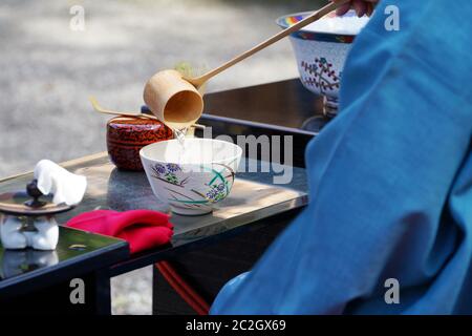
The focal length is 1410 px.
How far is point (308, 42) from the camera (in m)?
2.169
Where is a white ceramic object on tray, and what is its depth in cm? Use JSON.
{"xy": [323, 51], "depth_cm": 215.1}
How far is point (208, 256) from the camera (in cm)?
222.5
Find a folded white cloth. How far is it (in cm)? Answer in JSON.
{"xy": [60, 183], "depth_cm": 161.1}
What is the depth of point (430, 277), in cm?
143.1
